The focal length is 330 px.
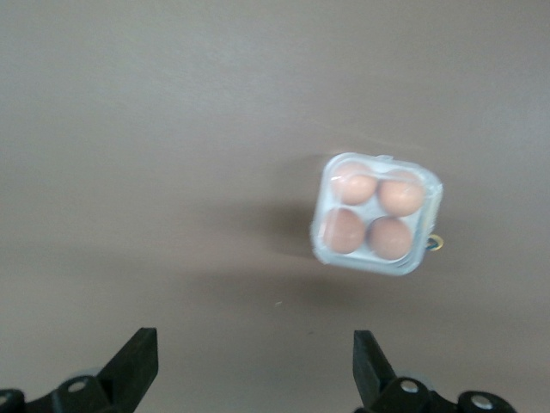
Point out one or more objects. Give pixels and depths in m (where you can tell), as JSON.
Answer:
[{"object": "small yellowish ring", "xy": [436, 243]}, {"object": "small orange-brown egg", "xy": [391, 238], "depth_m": 0.303}]

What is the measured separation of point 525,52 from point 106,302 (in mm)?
499

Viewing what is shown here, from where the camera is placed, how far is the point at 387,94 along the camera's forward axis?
32.2cm

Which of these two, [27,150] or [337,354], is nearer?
[27,150]

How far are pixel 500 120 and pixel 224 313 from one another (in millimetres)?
351

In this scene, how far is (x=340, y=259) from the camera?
32.7 centimetres

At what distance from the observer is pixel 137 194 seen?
0.344m

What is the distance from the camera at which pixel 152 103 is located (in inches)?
12.77

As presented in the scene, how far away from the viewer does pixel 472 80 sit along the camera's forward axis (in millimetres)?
320

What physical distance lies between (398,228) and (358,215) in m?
0.037

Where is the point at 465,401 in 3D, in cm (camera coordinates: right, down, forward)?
(5.5, 5.6, 9.6)

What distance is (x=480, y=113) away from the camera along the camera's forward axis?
1.070 feet

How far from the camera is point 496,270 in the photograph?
1.187 ft

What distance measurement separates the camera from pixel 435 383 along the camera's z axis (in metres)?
0.393

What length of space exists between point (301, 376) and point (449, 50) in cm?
38.2

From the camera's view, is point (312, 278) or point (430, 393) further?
point (312, 278)

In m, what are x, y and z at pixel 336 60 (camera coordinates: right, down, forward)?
(0.056, -0.142, 0.316)

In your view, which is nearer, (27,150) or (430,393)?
(430,393)
